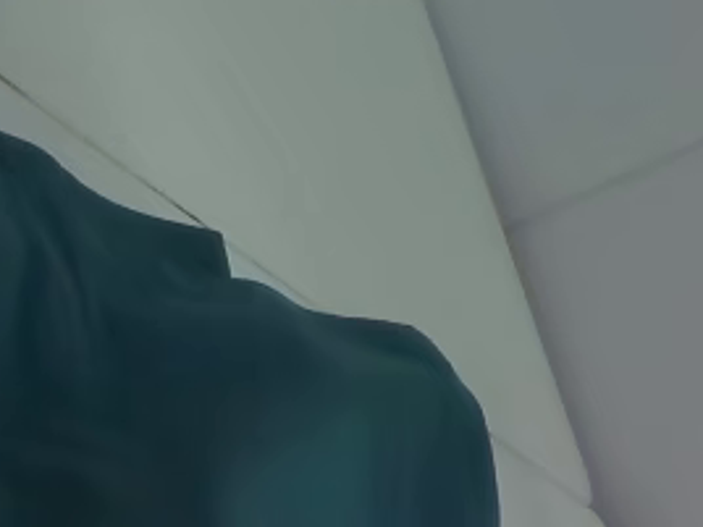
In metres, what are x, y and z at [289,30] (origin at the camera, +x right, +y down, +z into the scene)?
(-0.030, -0.117, 0.795)

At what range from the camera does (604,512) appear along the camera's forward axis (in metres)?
0.965

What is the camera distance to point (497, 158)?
3.525ft

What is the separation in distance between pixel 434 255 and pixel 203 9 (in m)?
0.234

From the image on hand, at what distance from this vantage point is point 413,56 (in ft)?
3.364

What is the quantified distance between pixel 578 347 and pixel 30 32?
0.571 meters

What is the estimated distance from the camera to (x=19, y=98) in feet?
1.569

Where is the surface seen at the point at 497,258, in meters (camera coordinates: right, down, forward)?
(0.088, -0.004, 1.001)

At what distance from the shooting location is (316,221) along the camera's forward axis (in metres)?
0.698

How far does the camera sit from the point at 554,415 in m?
0.962

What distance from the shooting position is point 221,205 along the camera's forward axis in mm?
599

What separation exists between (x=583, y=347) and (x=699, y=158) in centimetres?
13.6

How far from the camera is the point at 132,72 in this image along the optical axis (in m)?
0.575

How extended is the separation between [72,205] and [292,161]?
26.7cm

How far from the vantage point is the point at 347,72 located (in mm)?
863

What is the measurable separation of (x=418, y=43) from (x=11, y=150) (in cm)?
64.8

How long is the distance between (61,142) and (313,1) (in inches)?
15.14

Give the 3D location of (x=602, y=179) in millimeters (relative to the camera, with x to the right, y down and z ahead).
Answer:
(157, -54, 1039)
